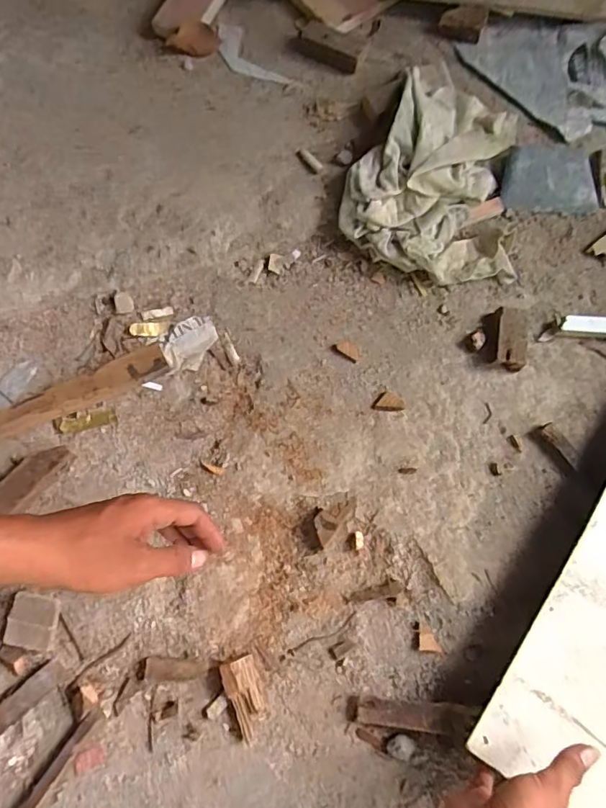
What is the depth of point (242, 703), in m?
0.473
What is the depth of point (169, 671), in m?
0.486
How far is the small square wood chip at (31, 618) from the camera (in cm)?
49.7
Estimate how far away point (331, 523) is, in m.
0.513
